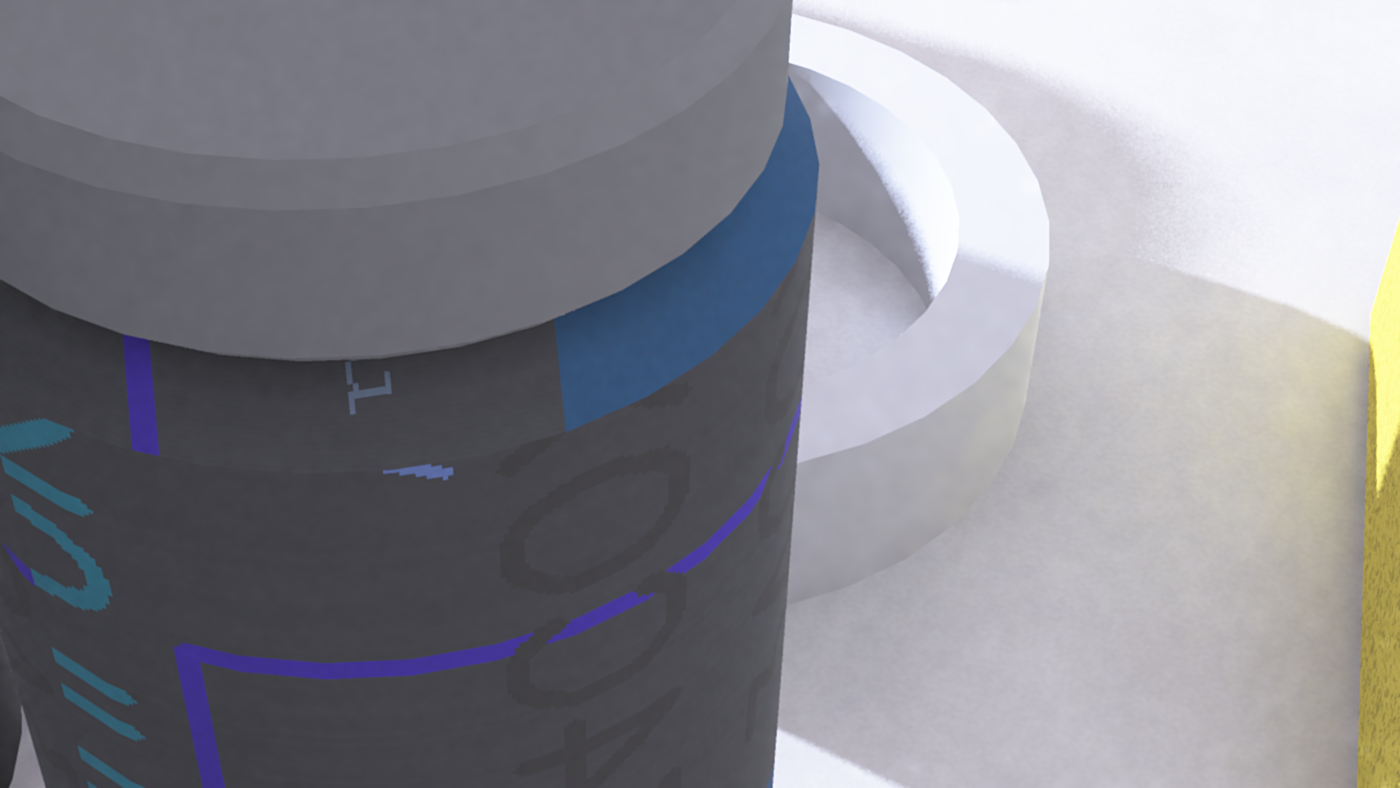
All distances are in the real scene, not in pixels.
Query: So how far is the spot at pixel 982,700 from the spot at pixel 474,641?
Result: ~12.2cm
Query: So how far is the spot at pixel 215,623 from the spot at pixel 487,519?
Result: ~2.0cm
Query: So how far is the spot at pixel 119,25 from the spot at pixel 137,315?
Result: ~1.8cm
